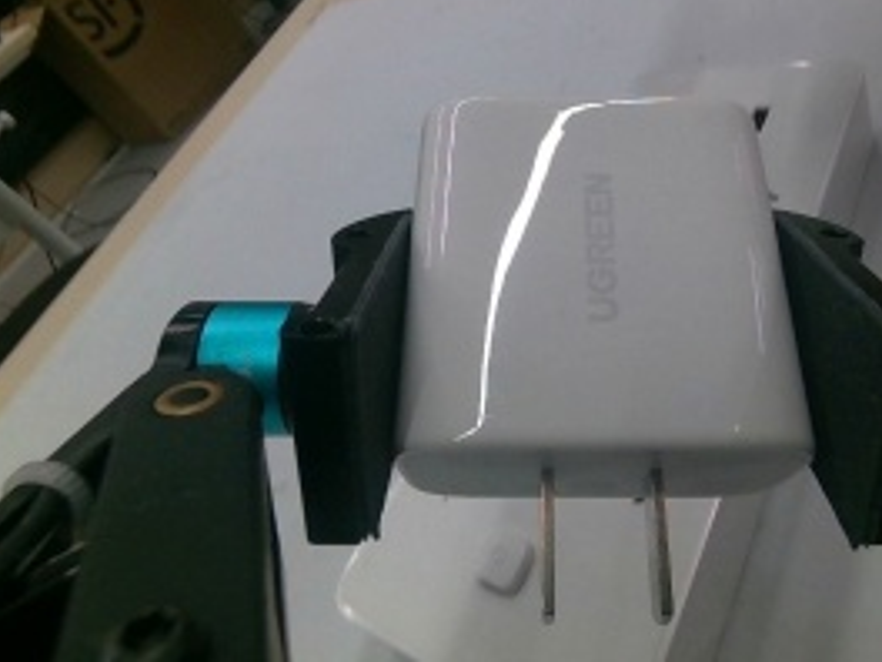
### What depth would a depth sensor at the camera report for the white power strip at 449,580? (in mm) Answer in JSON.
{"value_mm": 175}

